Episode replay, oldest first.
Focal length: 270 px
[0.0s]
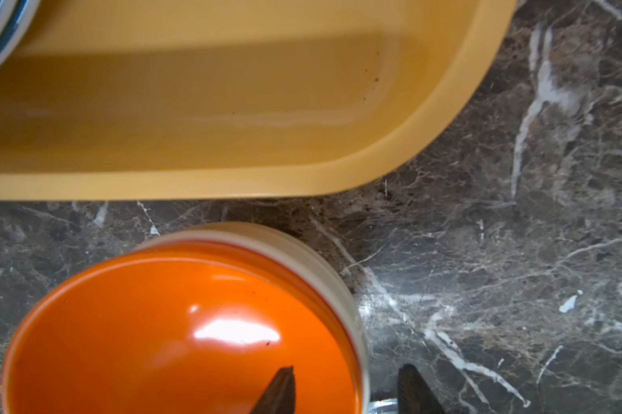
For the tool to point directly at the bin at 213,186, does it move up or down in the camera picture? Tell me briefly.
Shift up, then it points at the bin at 213,186.
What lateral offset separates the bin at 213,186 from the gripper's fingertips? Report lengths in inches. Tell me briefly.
Roughly 1.4in to the left for the bin at 213,186.
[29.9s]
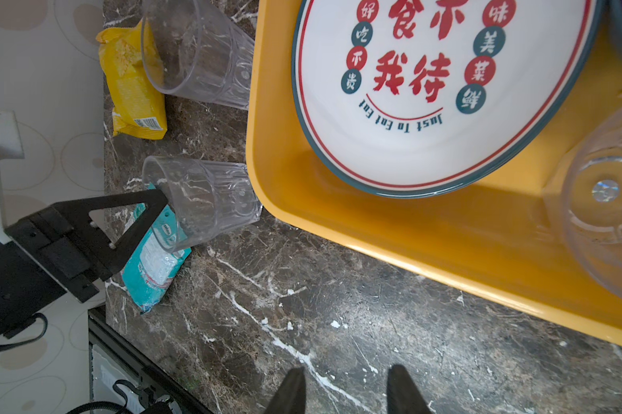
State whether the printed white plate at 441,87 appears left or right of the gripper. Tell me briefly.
Pretty sure it's right.
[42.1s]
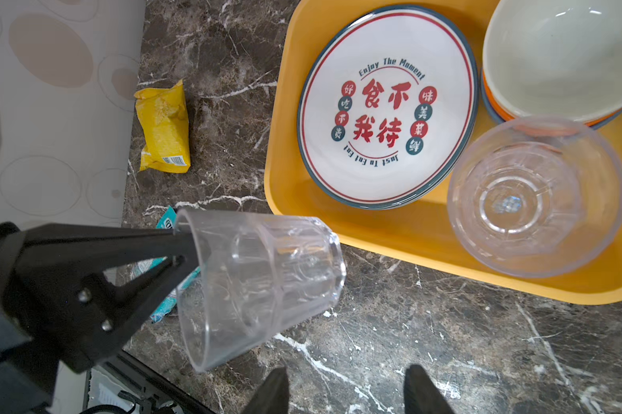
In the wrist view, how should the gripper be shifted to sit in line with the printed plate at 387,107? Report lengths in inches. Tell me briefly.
About 1.9in to the right and 2.6in up.
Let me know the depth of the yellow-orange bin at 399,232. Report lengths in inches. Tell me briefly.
Close to 12.2in.
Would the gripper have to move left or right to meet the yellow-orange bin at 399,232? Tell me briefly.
Right, no doubt.
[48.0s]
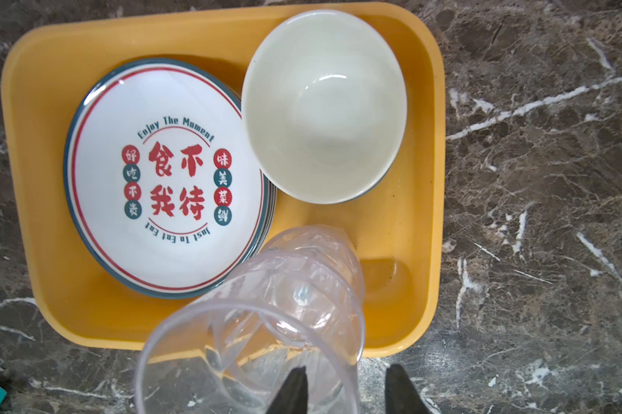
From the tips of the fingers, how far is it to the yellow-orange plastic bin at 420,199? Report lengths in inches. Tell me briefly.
6.9in away.
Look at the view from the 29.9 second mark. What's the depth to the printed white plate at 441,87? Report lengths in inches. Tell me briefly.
7.4in.
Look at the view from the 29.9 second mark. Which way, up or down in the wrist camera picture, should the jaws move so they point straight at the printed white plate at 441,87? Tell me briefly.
Up, in the camera frame.
